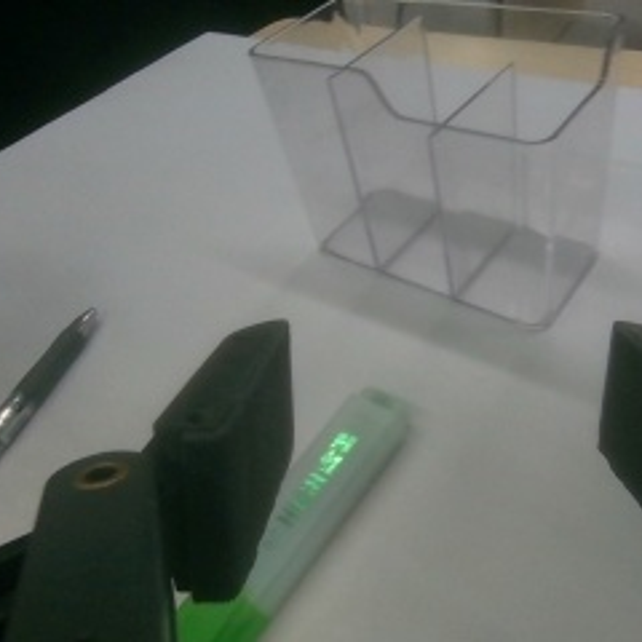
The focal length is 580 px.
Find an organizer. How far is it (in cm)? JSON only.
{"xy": [440, 100], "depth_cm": 25.2}
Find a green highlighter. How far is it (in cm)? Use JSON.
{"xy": [338, 466], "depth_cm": 19.3}
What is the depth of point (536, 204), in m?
0.19
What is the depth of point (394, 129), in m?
0.21
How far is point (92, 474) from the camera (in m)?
0.07
